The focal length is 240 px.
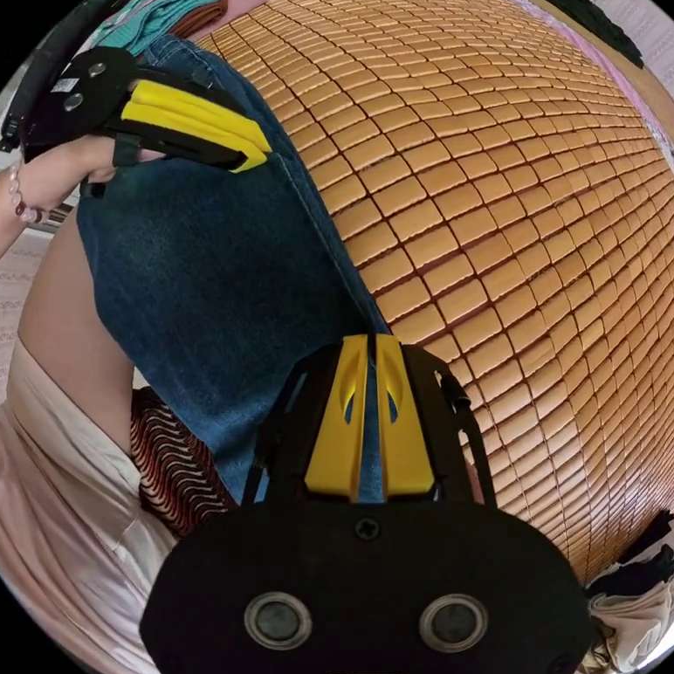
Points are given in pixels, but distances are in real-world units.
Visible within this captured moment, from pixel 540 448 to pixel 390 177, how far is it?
27.4 centimetres

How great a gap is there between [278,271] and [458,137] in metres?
0.20

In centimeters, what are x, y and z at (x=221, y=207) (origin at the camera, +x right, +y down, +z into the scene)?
(-9.5, -10.2, 17.1)

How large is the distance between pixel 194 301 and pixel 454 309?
204mm

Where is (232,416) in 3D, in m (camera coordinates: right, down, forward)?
(-0.087, 0.065, 0.188)

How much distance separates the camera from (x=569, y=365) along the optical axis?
6.07 inches

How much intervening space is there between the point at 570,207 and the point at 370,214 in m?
0.20

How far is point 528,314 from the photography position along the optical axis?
0.523ft

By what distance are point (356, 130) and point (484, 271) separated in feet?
0.54

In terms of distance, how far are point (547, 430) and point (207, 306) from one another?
1.025ft

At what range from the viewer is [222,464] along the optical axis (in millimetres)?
195

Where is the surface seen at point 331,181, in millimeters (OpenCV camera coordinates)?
(-8, -124, 175)

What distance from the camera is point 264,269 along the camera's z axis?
0.17 metres

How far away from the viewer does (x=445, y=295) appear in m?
0.17

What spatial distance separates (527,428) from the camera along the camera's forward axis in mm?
163

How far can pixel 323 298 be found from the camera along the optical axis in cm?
16.9

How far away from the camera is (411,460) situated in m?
0.06

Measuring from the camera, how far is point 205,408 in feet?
0.63
